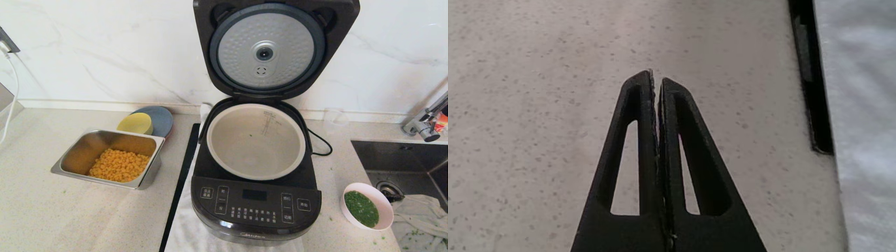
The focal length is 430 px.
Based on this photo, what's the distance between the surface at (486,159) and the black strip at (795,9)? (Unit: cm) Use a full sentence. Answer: distance from the surface at (486,159) to the black strip at (795,9) is roughly 25.7 cm
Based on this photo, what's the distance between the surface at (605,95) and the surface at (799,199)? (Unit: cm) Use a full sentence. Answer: distance from the surface at (605,95) to the surface at (799,199) is roughly 14.2 cm
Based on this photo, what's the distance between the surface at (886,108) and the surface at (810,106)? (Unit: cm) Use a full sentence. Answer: distance from the surface at (886,108) to the surface at (810,106) is roughly 5.1 cm
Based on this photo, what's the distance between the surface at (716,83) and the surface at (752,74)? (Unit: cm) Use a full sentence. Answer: distance from the surface at (716,83) to the surface at (752,74) is roughly 2.8 cm
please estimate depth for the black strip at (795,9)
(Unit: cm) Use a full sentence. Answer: The depth of the black strip at (795,9) is 34.5 cm.
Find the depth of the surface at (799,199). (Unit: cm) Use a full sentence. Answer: From where the picture was taken, the surface at (799,199) is about 28.0 cm away.
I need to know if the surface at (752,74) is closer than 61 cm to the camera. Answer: Yes
